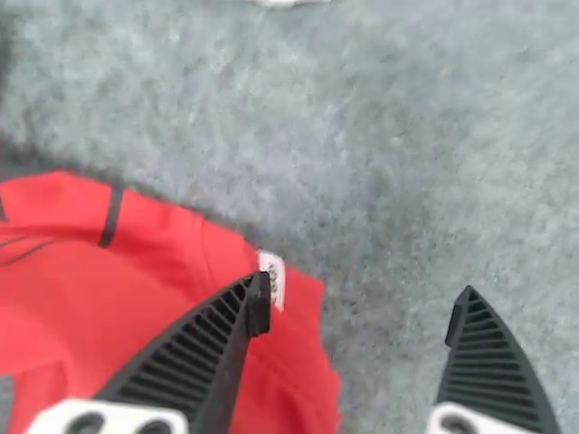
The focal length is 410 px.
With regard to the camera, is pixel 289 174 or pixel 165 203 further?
pixel 289 174

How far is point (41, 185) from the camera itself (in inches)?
5.78

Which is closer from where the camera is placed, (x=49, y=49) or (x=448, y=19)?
(x=49, y=49)

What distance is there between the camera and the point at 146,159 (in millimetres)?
170

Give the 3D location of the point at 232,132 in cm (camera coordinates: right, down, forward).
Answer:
(-2.9, -3.8, 18.0)

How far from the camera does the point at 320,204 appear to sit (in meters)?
0.19

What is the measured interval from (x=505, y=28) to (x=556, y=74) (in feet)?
0.14

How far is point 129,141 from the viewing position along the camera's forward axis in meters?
0.17

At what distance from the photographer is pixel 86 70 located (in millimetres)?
166

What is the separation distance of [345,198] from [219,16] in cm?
9.9

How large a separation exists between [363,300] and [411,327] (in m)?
0.03

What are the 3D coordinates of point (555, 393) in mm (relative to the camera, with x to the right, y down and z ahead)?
(140, 96, 221)

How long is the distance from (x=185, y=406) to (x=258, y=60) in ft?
0.50

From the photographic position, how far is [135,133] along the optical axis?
169 millimetres

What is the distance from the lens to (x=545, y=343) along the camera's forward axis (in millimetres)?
221

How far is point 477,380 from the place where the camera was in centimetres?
8.7

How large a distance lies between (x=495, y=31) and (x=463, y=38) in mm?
22

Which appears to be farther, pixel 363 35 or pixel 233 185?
pixel 363 35

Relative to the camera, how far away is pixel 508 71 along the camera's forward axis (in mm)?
225

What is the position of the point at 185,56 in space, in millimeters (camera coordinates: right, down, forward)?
(-49, -70, 177)

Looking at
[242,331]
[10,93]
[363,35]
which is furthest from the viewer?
[363,35]

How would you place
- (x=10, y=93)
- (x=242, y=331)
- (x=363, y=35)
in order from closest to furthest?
1. (x=242, y=331)
2. (x=10, y=93)
3. (x=363, y=35)

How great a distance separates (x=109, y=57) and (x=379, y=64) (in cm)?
12.3
